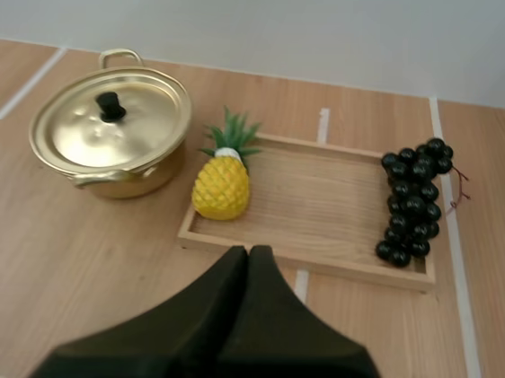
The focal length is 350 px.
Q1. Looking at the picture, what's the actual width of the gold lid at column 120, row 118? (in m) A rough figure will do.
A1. 0.16m

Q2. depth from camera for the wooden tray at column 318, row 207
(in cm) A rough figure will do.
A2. 43cm

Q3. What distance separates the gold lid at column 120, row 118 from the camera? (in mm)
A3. 389mm

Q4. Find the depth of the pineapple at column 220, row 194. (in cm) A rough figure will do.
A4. 37cm

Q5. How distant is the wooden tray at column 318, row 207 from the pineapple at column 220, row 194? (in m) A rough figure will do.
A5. 0.13m

